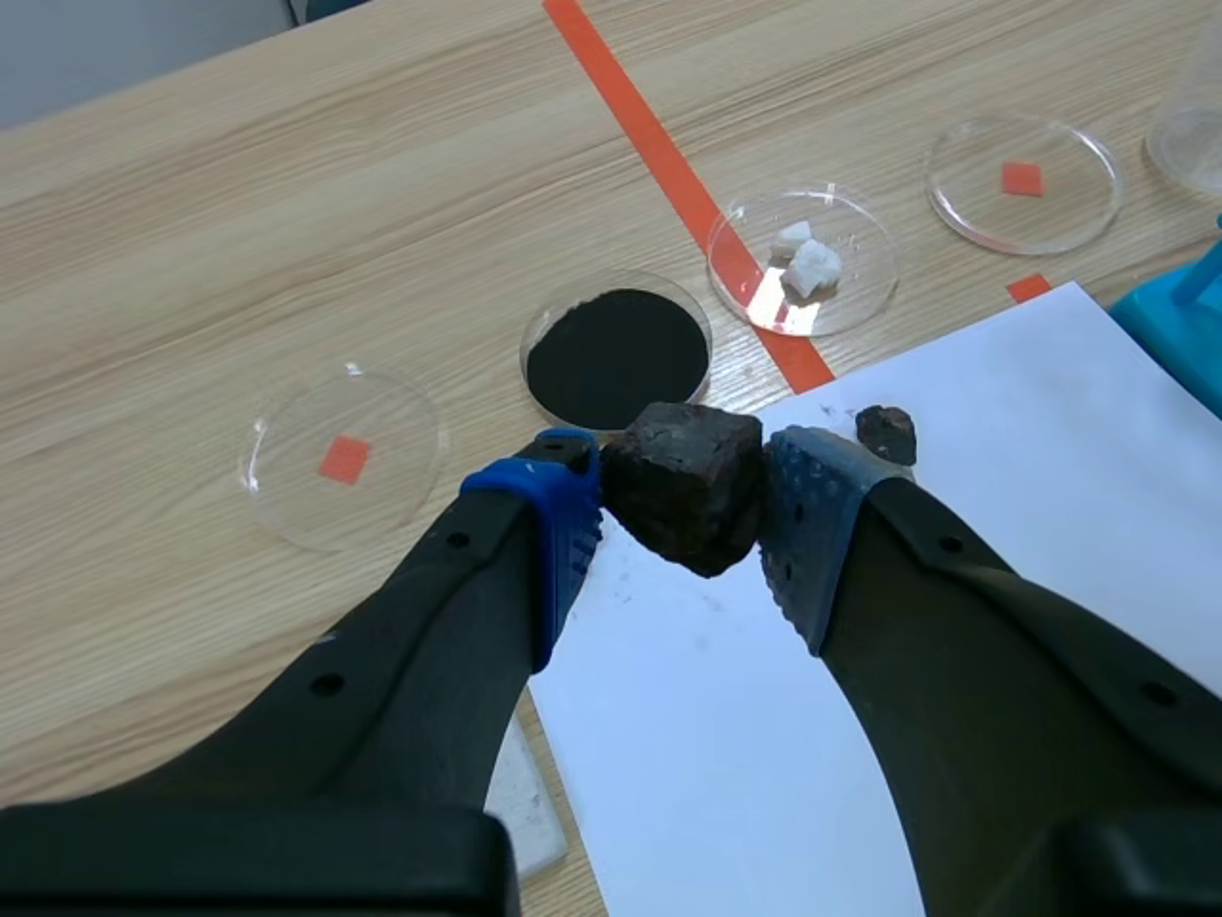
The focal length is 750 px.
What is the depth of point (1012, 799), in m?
0.082
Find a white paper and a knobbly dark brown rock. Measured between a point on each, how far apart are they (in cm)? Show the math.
White paper: at (718, 768), depth ≈ 27.0 cm
Knobbly dark brown rock: at (684, 469), depth ≈ 14.0 cm
Difference across the image ≈ 11.0 cm
Depth difference = 27.0 − 14.0 = 13.0 cm
Total distance = √(difference across the image² + depth difference²) = √(11.0² + 13.0²) = 17.0 cm
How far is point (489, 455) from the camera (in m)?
0.335
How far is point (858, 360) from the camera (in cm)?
34.0
